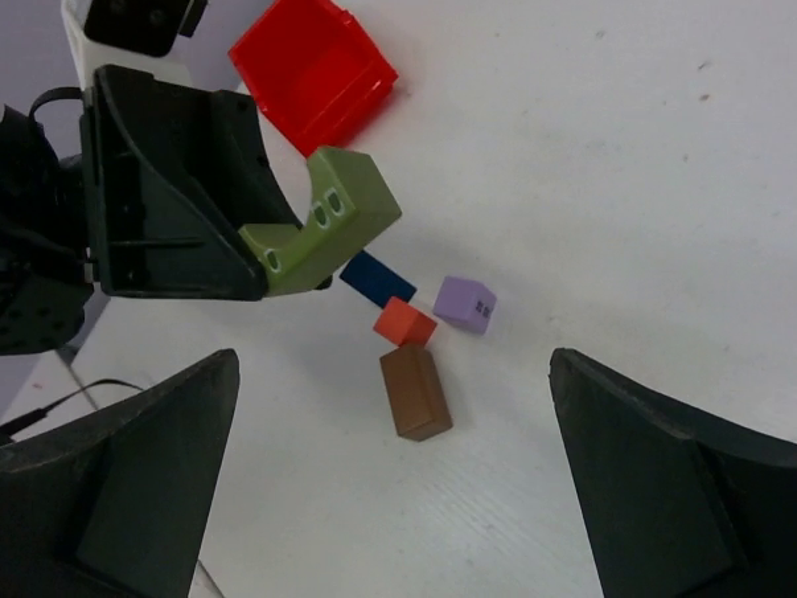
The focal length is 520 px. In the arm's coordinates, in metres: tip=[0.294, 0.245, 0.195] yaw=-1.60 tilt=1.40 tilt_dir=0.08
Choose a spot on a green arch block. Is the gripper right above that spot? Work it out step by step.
Green arch block: at (327, 221)
Spot straight below the gripper: (584, 458)
Error right in the picture ≈ -0.023 m
Error up in the picture ≈ 0.048 m
Picture right, in the arm's axes = (cos(yaw), sin(yaw)) = (cos(-1.60), sin(-1.60)) = (-0.029, -1.000)
Picture up, in the arm's axes = (-sin(yaw), cos(yaw)) = (1.000, -0.029)
Move = error right × picture right + error up × picture up = -0.023 × (-0.029, -1.000) + 0.048 × (1.000, -0.029) = (0.049, 0.022) m
New position = tip + move = (0.294, 0.245) + (0.049, 0.022) = (0.343, 0.267) m
Distance to move = √(0.049² + 0.022²) = 0.054 m
Lined up (within 0.02 m)? 0.054 ≥ 0.02, so no
